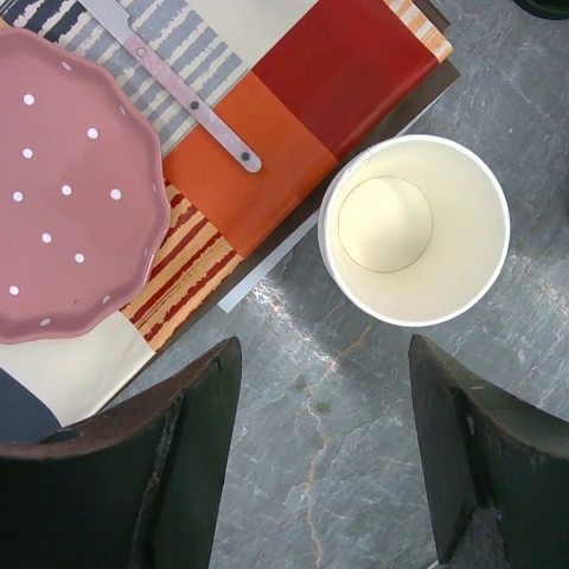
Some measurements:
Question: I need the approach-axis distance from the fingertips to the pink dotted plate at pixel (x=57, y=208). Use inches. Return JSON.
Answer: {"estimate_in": 6.2}

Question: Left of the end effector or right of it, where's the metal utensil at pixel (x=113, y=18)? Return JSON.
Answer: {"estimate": "left"}

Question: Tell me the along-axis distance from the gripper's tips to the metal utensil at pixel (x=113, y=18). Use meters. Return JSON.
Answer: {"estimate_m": 0.242}

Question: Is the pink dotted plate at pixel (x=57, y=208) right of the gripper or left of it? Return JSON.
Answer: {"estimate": "left"}

